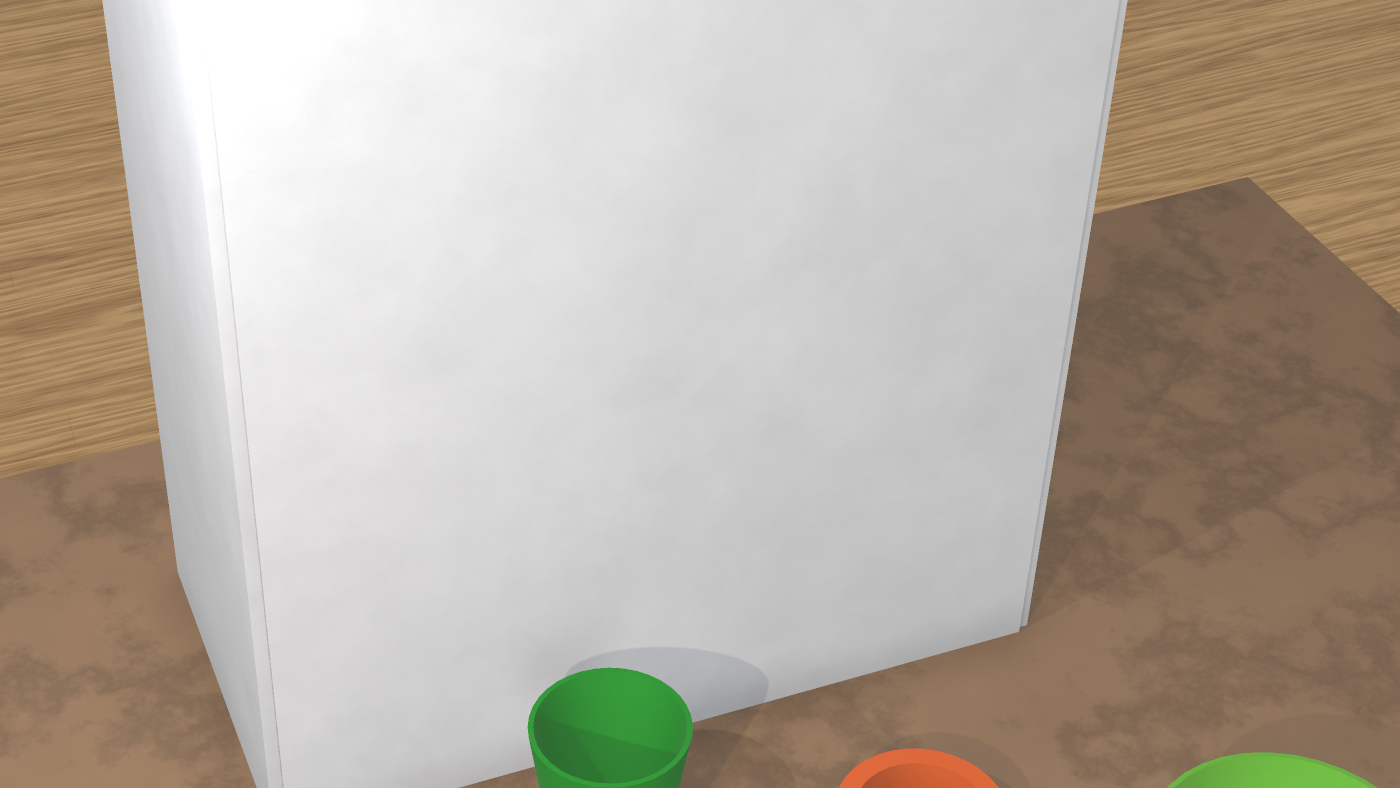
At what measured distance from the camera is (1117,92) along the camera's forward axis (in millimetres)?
3588

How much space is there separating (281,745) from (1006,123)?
0.512 metres

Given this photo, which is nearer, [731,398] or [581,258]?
[581,258]

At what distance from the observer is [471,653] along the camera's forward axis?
4.414 ft

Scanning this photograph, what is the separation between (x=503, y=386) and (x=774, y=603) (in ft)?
0.854

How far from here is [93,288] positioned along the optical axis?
3122 mm

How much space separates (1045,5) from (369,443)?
0.404 metres

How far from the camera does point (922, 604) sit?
1472mm

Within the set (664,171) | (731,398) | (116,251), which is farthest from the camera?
(116,251)

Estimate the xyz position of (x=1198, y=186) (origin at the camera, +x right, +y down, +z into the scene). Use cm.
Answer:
(69.1, -28.8, 339.7)

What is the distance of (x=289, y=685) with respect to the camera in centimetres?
130.6

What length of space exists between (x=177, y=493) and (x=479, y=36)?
0.456m

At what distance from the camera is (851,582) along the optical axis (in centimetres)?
143.4

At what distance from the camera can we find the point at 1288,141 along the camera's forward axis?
3.498 metres

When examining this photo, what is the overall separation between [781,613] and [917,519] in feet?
0.315

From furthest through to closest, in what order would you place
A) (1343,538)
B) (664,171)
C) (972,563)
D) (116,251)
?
(116,251) → (1343,538) → (972,563) → (664,171)

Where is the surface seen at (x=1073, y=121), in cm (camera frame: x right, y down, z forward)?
(19.6, -14.3, 128.6)

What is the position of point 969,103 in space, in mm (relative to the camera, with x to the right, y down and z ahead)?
(138, -148, 1250)

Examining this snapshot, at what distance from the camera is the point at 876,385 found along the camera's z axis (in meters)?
1.345

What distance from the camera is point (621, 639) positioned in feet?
4.547

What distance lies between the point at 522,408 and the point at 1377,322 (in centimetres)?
80.0

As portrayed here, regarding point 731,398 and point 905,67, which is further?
point 731,398
